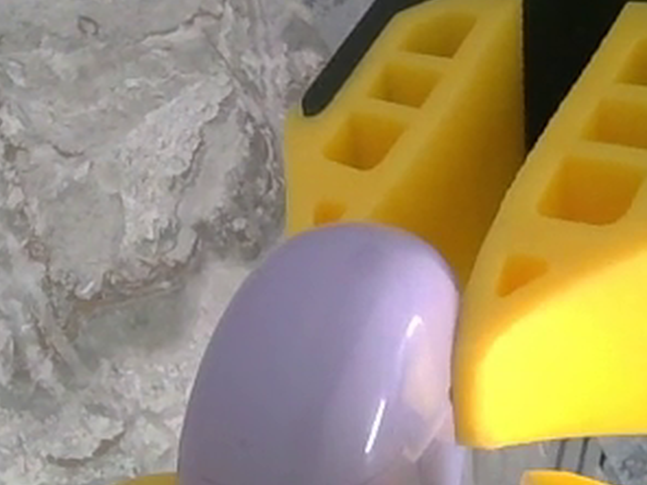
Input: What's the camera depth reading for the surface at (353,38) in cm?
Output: 13.8
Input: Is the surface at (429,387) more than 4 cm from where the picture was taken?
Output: Yes
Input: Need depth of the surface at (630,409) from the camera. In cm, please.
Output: 10.5
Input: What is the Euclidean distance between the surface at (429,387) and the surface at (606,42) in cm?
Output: 6.0
